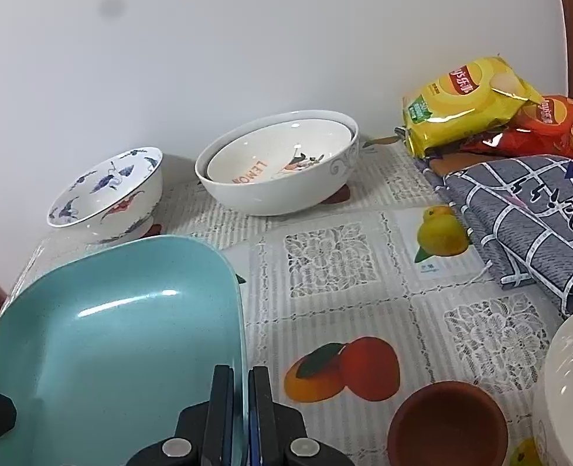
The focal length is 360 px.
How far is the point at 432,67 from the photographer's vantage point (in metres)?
0.46

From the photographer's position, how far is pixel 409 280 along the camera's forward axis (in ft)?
0.96

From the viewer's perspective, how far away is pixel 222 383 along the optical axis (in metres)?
0.10

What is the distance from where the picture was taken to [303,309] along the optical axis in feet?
0.96

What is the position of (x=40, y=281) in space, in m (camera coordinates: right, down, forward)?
(-0.126, 0.021, 0.153)

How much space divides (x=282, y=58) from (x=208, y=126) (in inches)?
5.70

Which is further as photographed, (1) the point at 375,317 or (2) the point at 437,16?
(2) the point at 437,16

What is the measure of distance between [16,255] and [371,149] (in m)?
0.71

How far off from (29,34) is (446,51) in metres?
0.61

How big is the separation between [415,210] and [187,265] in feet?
0.88

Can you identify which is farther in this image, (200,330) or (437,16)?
(437,16)

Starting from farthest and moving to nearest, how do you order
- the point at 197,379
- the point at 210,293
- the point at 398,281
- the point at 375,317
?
the point at 398,281
the point at 375,317
the point at 210,293
the point at 197,379

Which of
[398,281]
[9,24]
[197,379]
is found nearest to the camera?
[197,379]

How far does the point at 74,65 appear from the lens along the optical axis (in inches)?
16.69

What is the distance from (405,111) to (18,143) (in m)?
0.60

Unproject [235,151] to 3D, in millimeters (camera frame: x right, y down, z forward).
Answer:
(-66, -110, 472)

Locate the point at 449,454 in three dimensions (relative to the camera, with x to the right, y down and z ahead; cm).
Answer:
(10.0, 12.2, 16.5)

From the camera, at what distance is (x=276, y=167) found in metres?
0.48

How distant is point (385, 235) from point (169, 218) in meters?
0.29

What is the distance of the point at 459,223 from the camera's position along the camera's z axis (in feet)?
1.07

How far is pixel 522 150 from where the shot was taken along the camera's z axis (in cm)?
36.5

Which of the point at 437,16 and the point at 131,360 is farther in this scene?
the point at 437,16

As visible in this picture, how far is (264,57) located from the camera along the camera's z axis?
44.9cm
